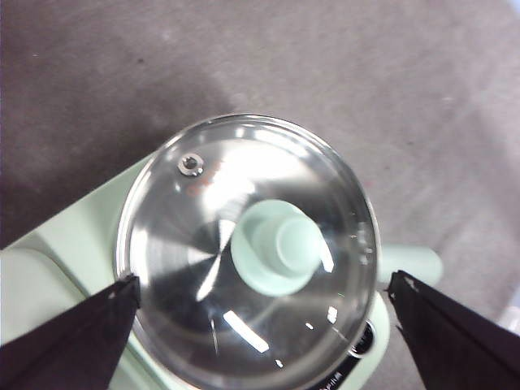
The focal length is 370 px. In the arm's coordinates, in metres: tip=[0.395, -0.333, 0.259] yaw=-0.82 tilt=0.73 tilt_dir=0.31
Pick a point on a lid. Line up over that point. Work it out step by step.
Lid: at (248, 252)
Going straight down, the gripper lands at: (216, 291)
Gap right in the picture ≈ 0.011 m
Gap up in the picture ≈ 0.019 m
Picture right, in the arm's axes = (cos(yaw), sin(yaw)) = (cos(-0.82), sin(-0.82)) = (0.682, -0.731)
Picture up, in the arm's axes = (-sin(yaw), cos(yaw)) = (0.731, 0.682)
Move = gap right × picture right + gap up × picture up = 0.011 × (0.682, -0.731) + 0.019 × (0.731, 0.682) = (0.021, 0.005) m
Goal = tip + move = (0.395, -0.333) + (0.021, 0.005) = (0.416, -0.328) m
Length of the move = √(0.021² + 0.005²) = 0.022 m
Lined up before the move (within 0.02 m)? 0.022 ≥ 0.02, so no
